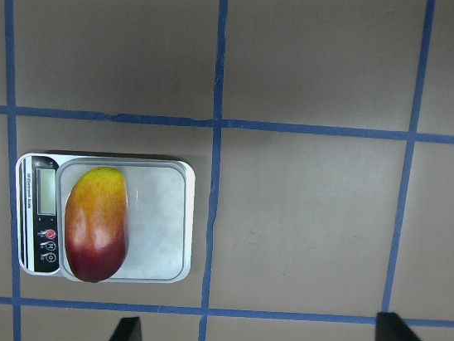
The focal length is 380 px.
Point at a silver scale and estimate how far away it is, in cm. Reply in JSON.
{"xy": [160, 184], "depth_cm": 43.2}
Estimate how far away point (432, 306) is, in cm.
50.6
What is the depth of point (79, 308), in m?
0.493
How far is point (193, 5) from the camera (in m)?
0.438
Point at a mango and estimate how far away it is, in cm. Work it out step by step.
Location: (95, 221)
Edge pixels: (96, 168), (96, 281)
Size in pixels = 281 − 168 = 113 px
Actual size ≈ 11.8 cm
Distance from the camera = focal length × actual size ÷ size in pixels = 380 × 11.8 ÷ 113 = 39.7 cm
